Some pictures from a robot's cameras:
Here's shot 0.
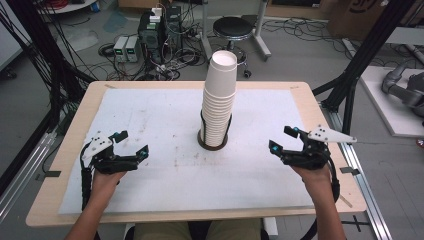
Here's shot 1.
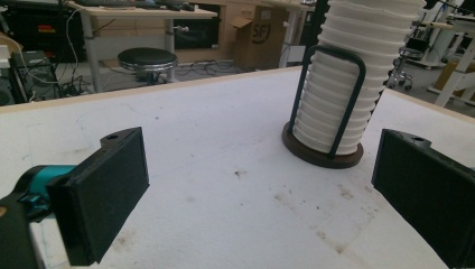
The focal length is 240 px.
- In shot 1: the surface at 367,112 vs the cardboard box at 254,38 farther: The cardboard box at 254,38.
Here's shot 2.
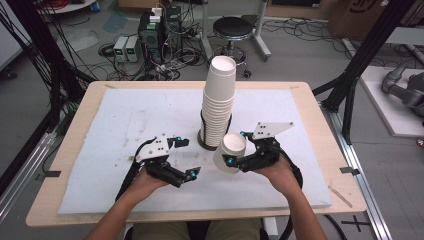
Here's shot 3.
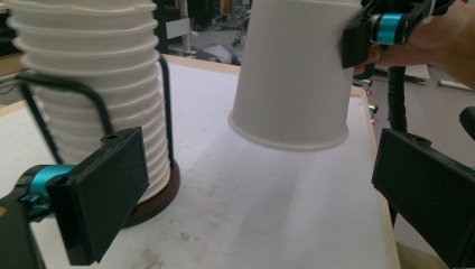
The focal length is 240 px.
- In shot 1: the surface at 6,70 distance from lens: 45 inches.
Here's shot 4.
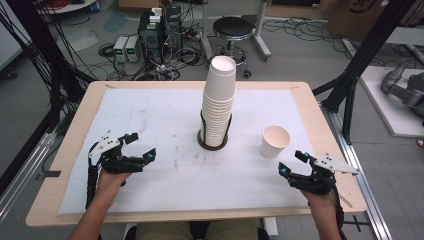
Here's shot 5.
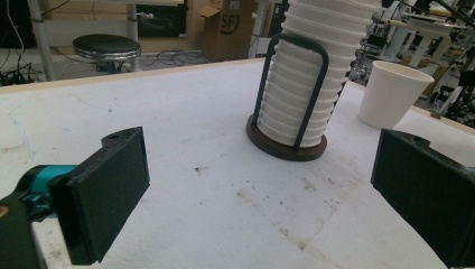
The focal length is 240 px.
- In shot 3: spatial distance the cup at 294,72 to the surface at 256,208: 6 inches.
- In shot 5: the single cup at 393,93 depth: 15 inches.
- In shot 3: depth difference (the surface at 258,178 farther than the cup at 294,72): 5 inches.
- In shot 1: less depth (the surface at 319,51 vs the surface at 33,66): The surface at 319,51.
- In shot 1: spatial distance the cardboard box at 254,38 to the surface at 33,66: 76 inches.
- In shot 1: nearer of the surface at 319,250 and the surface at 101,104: The surface at 319,250.
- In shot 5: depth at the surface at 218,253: 7 inches.
